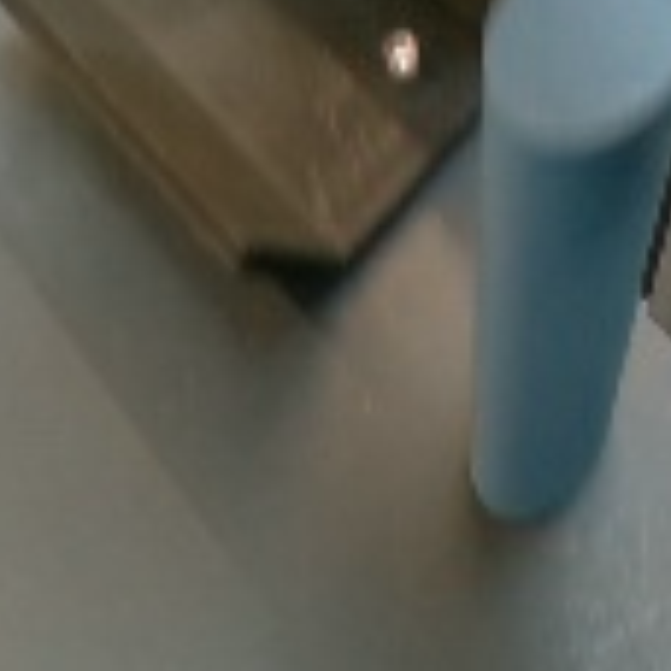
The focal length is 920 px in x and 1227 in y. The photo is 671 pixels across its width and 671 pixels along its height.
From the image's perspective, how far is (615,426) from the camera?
0.22 metres

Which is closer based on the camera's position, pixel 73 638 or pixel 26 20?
pixel 73 638

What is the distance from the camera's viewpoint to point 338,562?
21.1 cm

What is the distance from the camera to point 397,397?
0.737 feet

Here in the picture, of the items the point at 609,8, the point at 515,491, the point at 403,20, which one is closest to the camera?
the point at 609,8

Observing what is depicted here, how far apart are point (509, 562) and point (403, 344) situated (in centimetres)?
4.9

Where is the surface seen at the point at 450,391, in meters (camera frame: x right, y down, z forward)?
(0.028, 0.010, 0.224)

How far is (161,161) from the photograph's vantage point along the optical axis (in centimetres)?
21.3

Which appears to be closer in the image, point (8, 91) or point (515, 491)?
point (515, 491)

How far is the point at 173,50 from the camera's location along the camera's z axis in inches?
10.53

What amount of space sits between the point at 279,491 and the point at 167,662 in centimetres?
3.6

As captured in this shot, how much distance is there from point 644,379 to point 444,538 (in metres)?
0.06

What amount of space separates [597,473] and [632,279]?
0.211 ft

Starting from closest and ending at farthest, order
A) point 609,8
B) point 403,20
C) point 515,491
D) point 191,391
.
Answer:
point 609,8, point 515,491, point 191,391, point 403,20

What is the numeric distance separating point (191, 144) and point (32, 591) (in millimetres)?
86

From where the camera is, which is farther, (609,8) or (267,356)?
(267,356)

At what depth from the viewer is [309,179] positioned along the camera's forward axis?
24.4 centimetres

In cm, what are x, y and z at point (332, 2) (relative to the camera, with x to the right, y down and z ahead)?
(-0.1, -7.4, 26.9)

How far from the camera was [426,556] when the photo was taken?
0.21m

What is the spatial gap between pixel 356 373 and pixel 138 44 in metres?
0.10

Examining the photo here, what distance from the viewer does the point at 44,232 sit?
0.833ft

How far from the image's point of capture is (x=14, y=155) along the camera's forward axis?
0.872 ft

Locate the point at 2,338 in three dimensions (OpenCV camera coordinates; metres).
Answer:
(-0.084, 0.000, 0.242)
